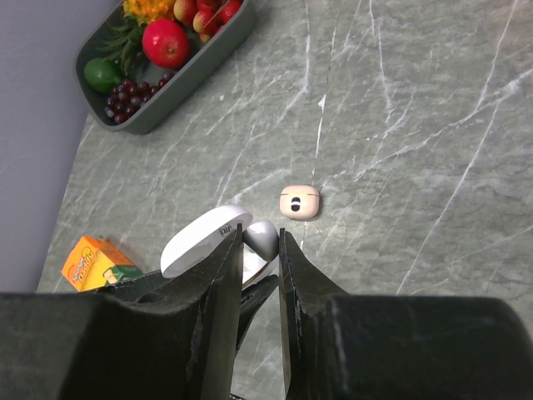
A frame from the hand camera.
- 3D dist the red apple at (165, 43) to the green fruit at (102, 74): 151 mm
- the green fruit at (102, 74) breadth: 68 mm
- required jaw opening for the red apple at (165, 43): 77 mm
